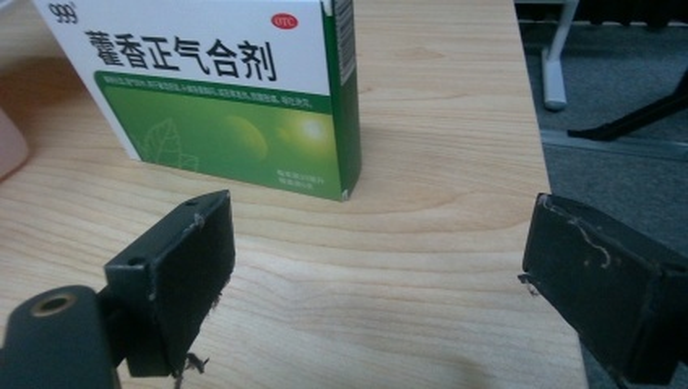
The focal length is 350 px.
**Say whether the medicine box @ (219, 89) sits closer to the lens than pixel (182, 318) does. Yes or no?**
No

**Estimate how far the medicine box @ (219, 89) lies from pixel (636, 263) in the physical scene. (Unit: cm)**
Approximately 14.9cm

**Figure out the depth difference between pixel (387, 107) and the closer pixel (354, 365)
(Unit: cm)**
Approximately 11.5cm

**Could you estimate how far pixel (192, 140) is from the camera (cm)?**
Approximately 18.0cm

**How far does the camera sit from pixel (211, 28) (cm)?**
Approximately 13.1cm

